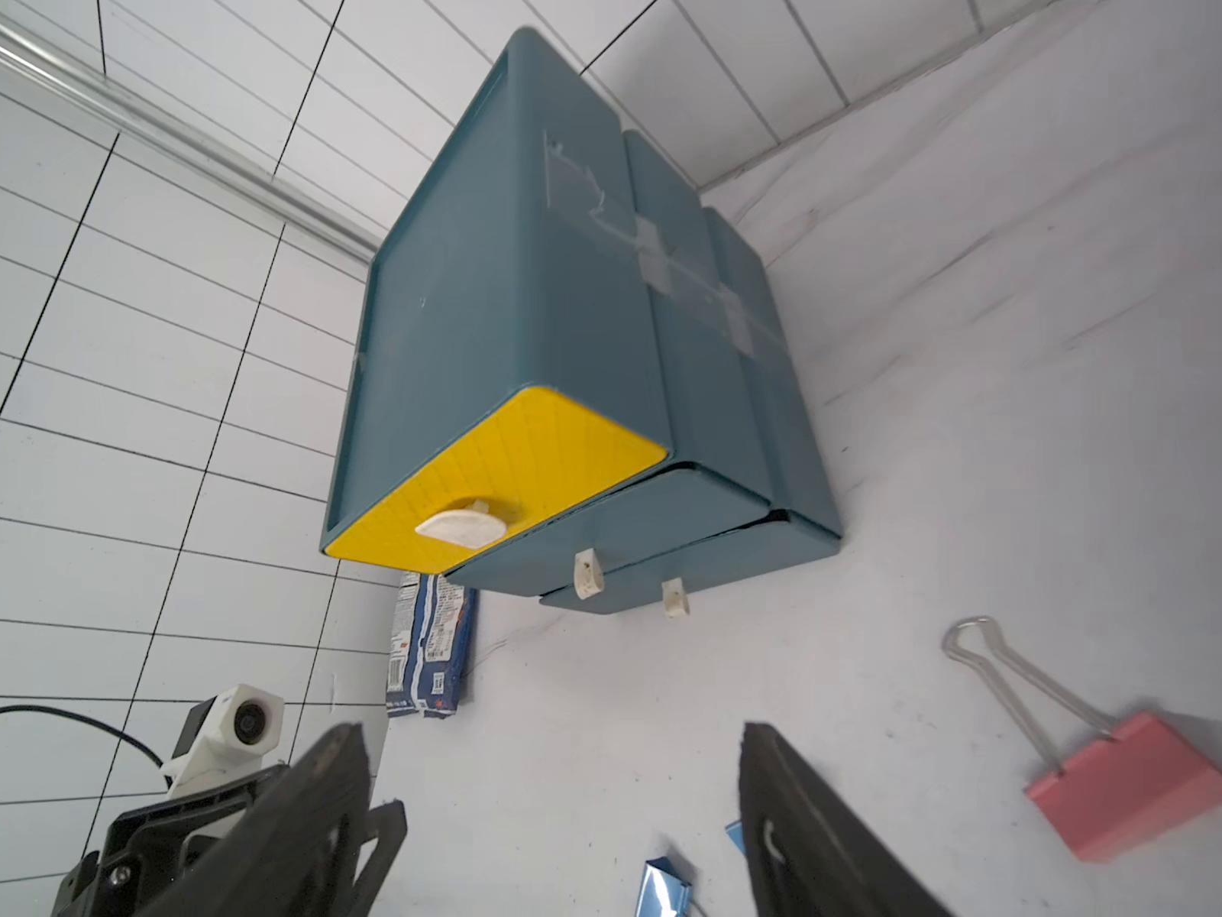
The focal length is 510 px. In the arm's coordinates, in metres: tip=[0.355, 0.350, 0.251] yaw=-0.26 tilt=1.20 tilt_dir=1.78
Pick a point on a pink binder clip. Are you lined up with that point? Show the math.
Pink binder clip: pixel (1138, 785)
Where the gripper would land if it went straight down: (955, 769)
Offset right in the image ≈ 0.055 m
Offset up in the image ≈ -0.005 m
Image right, in the arm's axes = (cos(yaw), sin(yaw)) = (cos(-0.26), sin(-0.26)) = (0.966, -0.257)
Image up, in the arm's axes = (-sin(yaw), cos(yaw)) = (0.257, 0.966)
Move = offset right · image right + offset up · image up = 0.055 · (0.966, -0.257) + (-0.005) · (0.257, 0.966) = (0.052, -0.019) m
Target = tip + move = (0.355, 0.350) + (0.052, -0.019) = (0.407, 0.331) m
Distance to move = √(0.052² + (-0.019)²) = 0.055 m
Lined up (within 0.02 m)? 0.055 ≥ 0.02, so no
